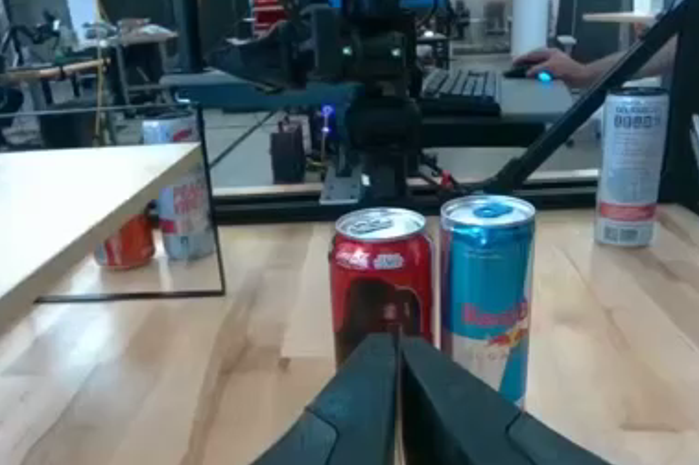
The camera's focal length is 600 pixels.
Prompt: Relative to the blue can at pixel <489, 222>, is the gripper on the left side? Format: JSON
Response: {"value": true}

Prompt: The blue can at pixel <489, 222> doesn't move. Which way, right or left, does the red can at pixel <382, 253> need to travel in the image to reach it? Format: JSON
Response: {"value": "right"}

